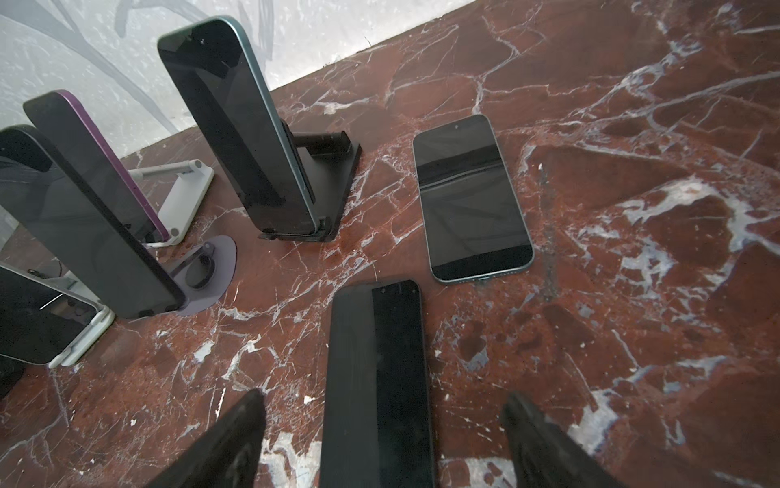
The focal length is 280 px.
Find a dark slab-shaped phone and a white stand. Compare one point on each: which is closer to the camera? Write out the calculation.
Dark slab-shaped phone: pixel (378, 444), depth ≈ 16.6 cm
White stand: pixel (196, 175), depth ≈ 36.8 cm
Compare the depths: 16.6 < 36.8
Closer to the camera: dark slab-shaped phone
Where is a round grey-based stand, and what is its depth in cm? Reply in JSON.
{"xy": [201, 297], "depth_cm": 27.8}
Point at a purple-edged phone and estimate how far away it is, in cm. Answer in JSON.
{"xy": [58, 114], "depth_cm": 24.7}
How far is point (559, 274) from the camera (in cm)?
18.1
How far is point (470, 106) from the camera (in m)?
0.277
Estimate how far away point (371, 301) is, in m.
0.206
